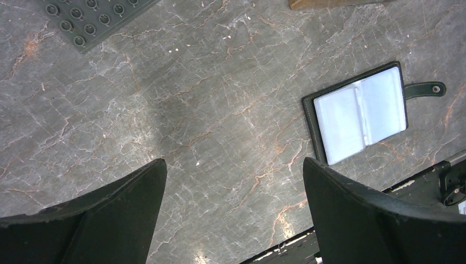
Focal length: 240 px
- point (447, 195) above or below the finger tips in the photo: below
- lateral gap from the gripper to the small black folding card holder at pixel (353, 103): 15.7 cm to the right
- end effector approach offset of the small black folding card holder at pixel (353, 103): 14.7 cm
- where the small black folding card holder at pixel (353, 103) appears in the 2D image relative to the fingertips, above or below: above
